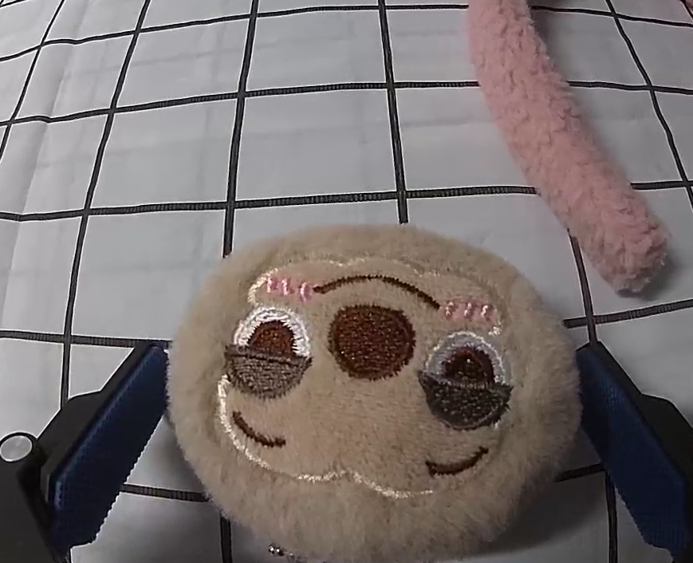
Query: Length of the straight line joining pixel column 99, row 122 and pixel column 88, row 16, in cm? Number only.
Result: 6.4
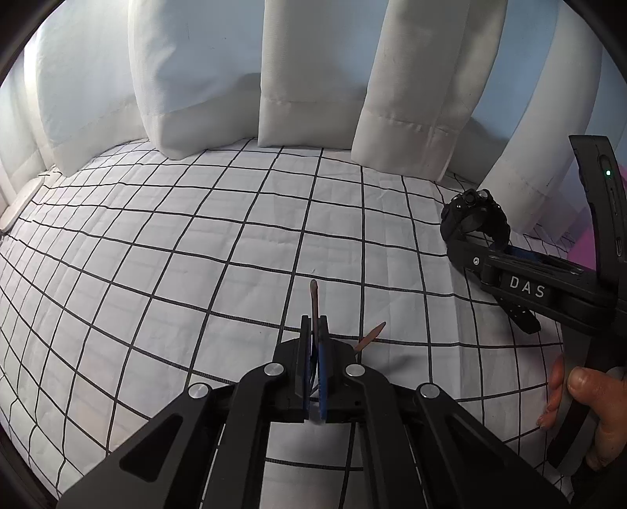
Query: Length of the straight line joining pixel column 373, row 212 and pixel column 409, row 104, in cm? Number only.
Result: 11.3
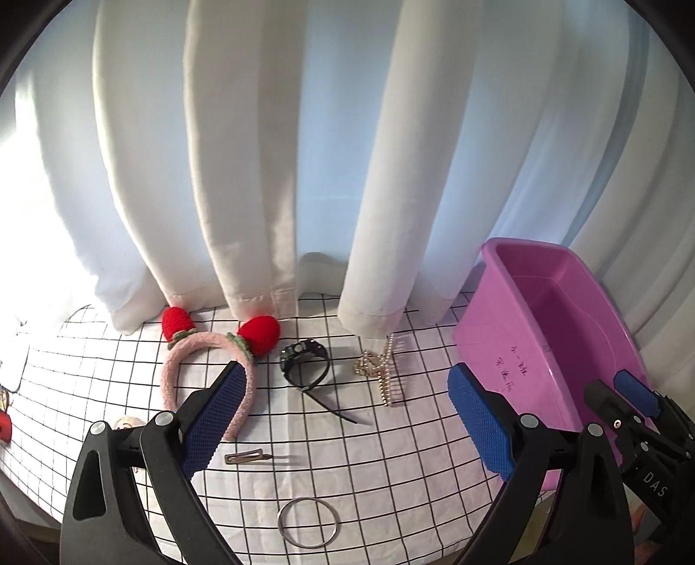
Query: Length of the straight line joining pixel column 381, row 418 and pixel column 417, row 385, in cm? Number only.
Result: 7.7
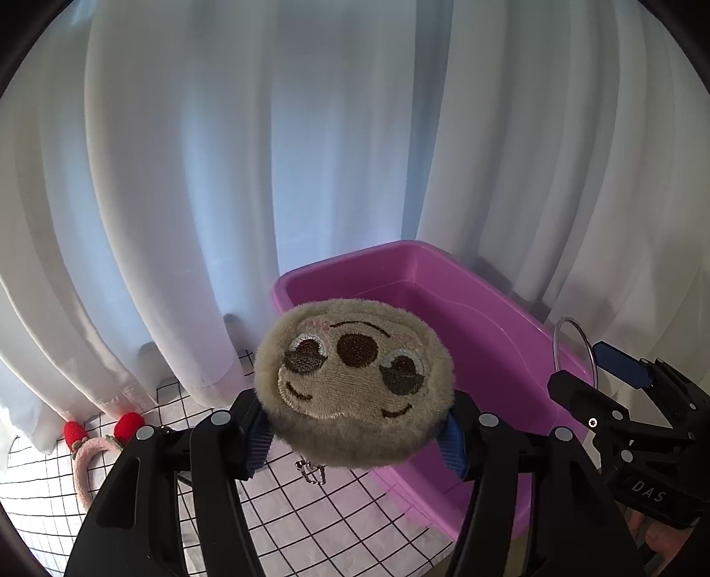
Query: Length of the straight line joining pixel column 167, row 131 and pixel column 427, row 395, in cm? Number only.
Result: 26.6
